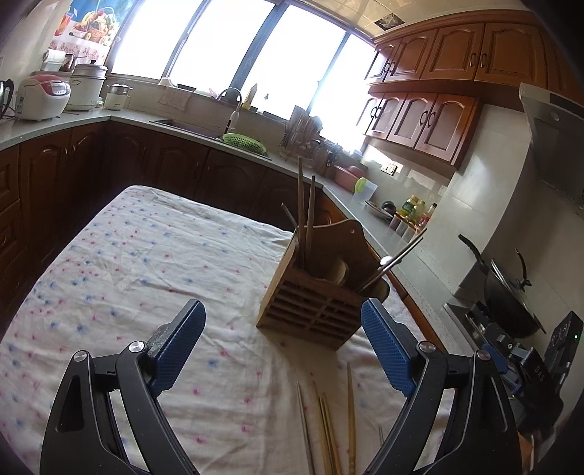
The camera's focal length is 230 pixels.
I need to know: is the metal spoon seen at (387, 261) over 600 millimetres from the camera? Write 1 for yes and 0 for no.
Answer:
0
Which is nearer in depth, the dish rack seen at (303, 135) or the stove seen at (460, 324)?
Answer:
stove
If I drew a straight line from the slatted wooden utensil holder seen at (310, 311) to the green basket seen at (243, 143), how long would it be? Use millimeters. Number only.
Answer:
1201
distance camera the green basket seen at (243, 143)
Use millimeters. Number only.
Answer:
1249
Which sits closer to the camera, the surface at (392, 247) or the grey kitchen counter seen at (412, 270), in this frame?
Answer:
grey kitchen counter seen at (412, 270)
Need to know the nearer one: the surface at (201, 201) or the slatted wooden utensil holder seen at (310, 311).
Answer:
slatted wooden utensil holder seen at (310, 311)
